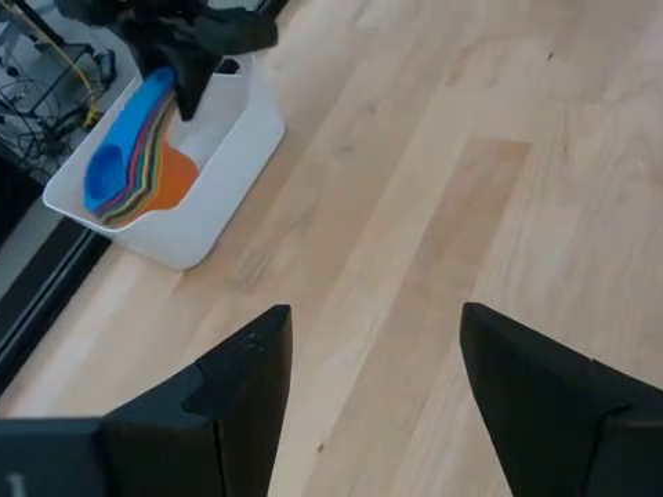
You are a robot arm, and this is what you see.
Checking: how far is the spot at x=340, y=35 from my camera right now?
about 49.1 centimetres
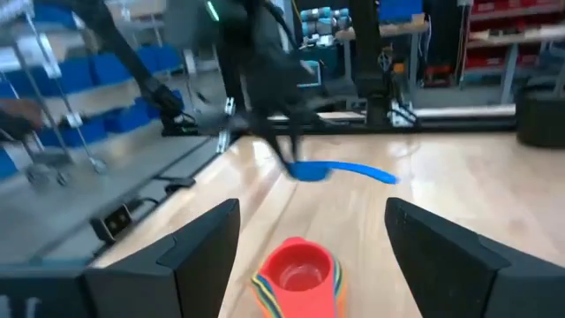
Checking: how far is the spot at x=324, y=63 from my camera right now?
about 247.4 centimetres
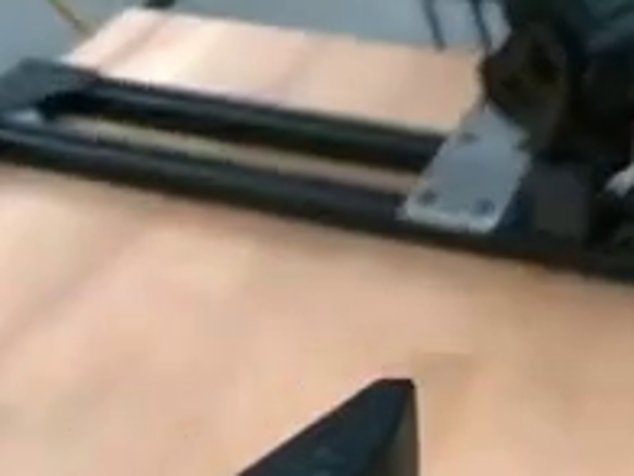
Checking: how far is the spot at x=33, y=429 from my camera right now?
about 49.6 centimetres
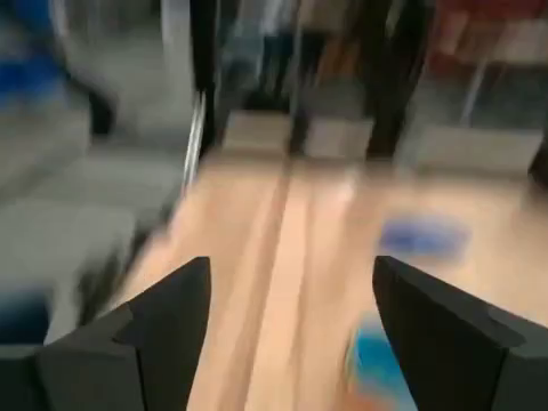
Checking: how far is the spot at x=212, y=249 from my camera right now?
about 52.2 centimetres
